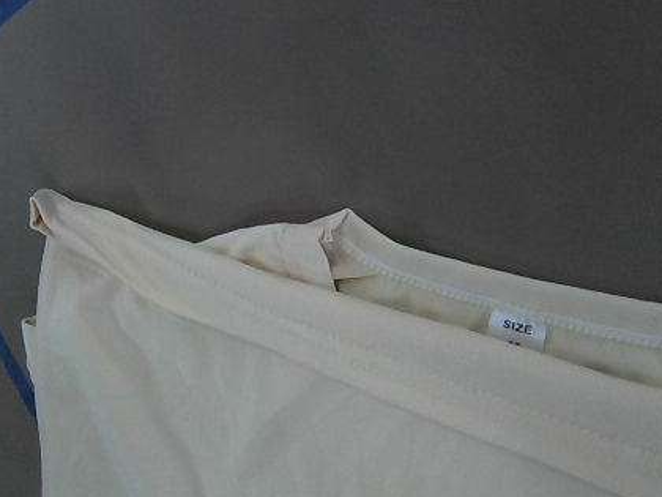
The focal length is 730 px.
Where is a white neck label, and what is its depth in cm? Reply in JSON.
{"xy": [522, 332], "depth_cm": 27.3}
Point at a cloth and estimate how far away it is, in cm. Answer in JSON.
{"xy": [284, 387], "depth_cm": 31.4}
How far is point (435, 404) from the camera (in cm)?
28.4
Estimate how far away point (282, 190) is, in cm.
30.2
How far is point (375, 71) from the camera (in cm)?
27.5
